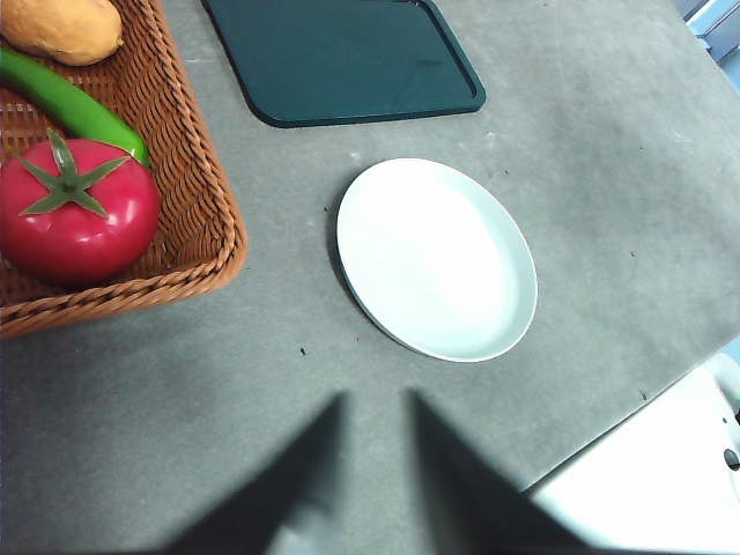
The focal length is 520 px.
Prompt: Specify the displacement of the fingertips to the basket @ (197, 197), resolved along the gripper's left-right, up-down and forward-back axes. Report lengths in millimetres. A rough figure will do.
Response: Left by 112mm, then up by 4mm, then forward by 215mm

